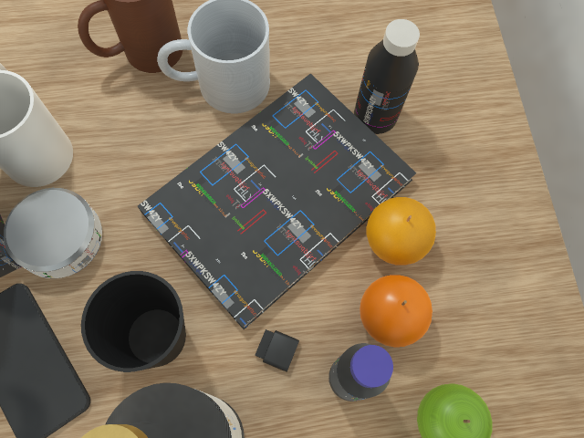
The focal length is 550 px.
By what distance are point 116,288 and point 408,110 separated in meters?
0.366

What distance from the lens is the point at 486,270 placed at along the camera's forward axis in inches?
22.09

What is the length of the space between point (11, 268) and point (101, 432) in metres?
0.377

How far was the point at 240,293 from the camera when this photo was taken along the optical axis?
52.7cm

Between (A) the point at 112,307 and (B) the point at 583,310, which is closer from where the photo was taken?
(A) the point at 112,307

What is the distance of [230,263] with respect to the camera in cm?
53.7

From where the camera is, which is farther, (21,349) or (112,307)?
(21,349)

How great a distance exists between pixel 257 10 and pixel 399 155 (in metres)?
0.211

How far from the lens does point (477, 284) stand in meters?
0.556

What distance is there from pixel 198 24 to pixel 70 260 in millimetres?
264

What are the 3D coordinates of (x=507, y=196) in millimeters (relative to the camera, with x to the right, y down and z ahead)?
(229, -24, 590)

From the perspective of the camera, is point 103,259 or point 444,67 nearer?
point 103,259

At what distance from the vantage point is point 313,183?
568mm

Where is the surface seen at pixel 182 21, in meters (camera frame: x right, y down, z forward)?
(-0.129, -0.233, 0.655)

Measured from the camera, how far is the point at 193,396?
0.328m

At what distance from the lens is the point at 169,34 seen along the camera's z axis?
1.930ft

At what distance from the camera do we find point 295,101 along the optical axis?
0.600 meters
